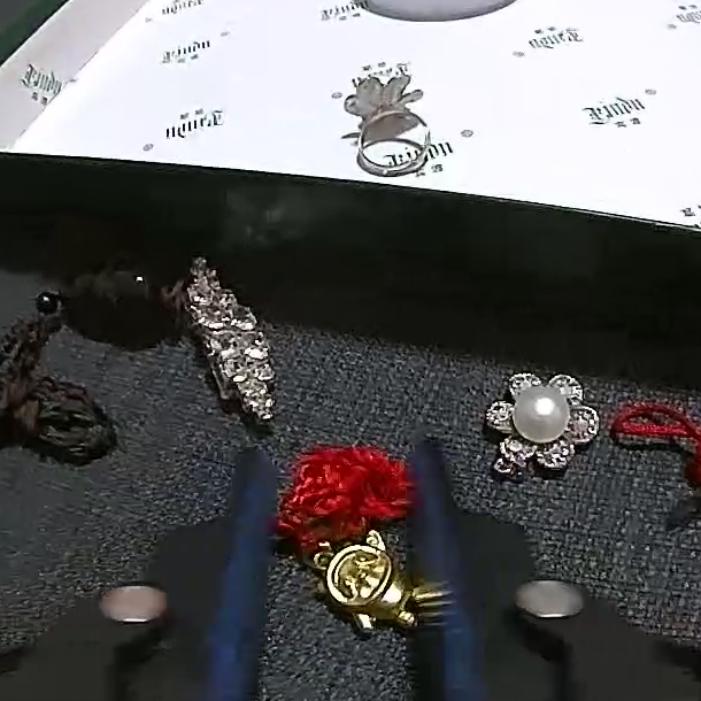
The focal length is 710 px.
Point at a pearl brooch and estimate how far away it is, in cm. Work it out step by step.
Location: (539, 423)
Edge pixels: (535, 375), (547, 470)
Apparent size = √((547 − 535)² + (470 − 375)²) = 96 px
Actual size ≈ 1.8 cm
Distance from the camera = focal length × actual size ÷ apparent size = 710 × 1.8 ÷ 96 = 13.3 cm
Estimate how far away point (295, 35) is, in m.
0.24
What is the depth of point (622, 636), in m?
0.07
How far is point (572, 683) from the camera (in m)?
0.06
